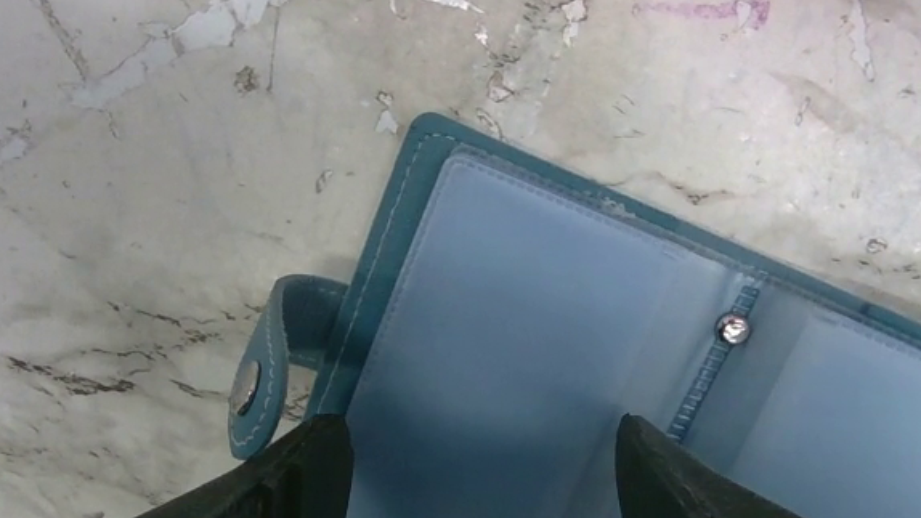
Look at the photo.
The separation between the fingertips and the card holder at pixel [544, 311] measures 3 cm.
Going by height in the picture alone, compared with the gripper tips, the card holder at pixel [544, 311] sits higher.
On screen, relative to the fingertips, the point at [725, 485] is lower.
